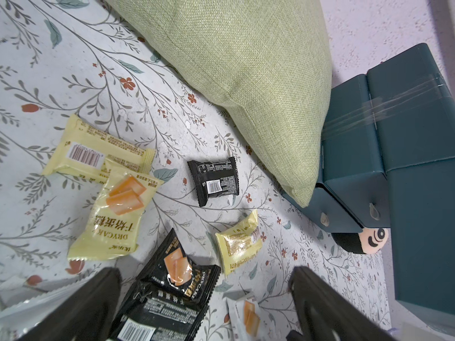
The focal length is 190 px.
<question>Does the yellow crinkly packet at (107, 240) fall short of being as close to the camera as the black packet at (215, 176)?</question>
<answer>no</answer>
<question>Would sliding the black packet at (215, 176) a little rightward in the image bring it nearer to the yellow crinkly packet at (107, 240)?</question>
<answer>no</answer>
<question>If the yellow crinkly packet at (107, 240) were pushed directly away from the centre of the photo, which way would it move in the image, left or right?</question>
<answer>left</answer>
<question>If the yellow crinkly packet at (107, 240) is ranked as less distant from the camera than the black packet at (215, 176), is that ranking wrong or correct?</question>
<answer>correct</answer>
